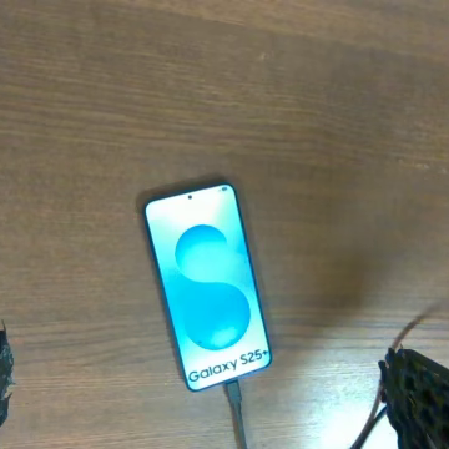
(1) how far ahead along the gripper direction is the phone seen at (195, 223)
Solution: about 8.4 in
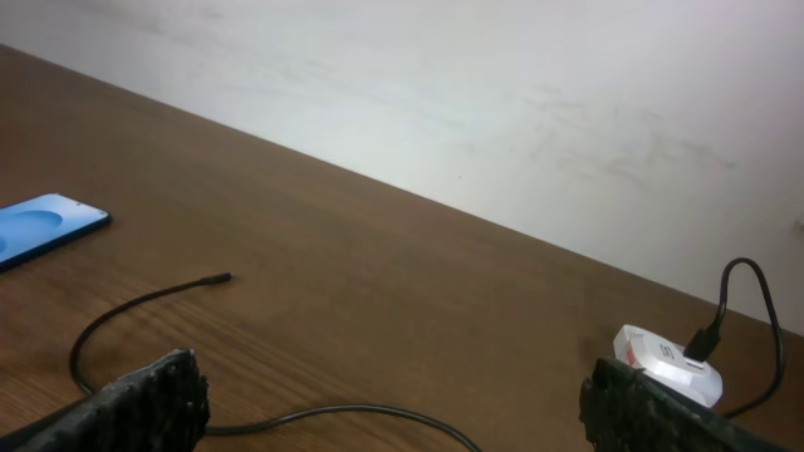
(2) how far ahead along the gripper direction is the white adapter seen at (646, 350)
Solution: about 7.5 in
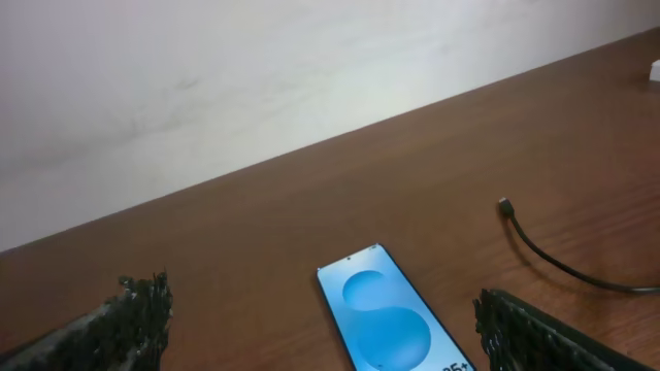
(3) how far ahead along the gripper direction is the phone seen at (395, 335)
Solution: about 4.5 in
